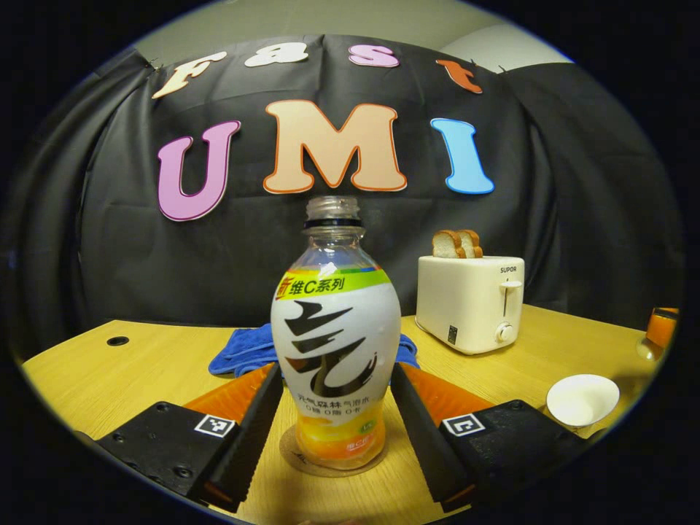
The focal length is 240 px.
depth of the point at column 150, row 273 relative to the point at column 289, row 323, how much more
~36.3 centimeters
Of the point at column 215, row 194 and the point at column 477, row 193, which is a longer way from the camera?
the point at column 477, row 193
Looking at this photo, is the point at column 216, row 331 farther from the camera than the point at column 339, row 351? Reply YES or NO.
YES
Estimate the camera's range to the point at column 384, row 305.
~9.8 centimeters
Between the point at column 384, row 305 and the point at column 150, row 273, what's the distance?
~65.0 centimeters
